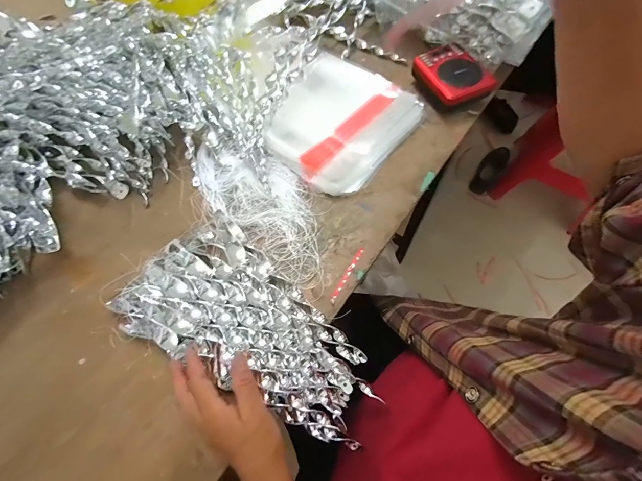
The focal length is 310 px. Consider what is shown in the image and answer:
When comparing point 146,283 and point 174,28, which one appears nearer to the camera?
point 146,283

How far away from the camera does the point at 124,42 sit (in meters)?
0.562

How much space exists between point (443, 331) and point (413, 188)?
0.728 feet

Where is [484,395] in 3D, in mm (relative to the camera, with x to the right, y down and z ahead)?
(142, 136, 271)

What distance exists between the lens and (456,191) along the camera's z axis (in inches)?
52.96

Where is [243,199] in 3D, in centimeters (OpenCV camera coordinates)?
(-12.0, -6.3, 48.4)

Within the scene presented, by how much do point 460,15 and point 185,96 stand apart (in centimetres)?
49.8

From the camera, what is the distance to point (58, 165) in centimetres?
52.9

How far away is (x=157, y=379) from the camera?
383 mm

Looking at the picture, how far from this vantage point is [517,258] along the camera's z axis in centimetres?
118.9

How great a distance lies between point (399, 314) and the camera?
1.482 ft

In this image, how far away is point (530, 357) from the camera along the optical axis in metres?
0.259

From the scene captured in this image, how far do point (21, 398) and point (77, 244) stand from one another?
0.688ft

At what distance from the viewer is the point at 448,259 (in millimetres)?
1256

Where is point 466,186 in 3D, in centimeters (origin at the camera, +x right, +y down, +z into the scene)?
(63.2, -23.7, 135.2)

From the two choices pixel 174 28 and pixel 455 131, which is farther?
pixel 174 28

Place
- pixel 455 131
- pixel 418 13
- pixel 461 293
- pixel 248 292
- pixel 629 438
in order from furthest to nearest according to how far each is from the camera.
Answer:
pixel 461 293 > pixel 418 13 > pixel 455 131 > pixel 248 292 > pixel 629 438

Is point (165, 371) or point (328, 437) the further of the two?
point (165, 371)

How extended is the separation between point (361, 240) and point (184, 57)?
1.628 ft

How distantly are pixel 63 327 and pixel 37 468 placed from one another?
158mm

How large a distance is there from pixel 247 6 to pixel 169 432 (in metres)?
0.829

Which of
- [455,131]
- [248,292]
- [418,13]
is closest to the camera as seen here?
[248,292]

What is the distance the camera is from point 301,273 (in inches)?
16.82
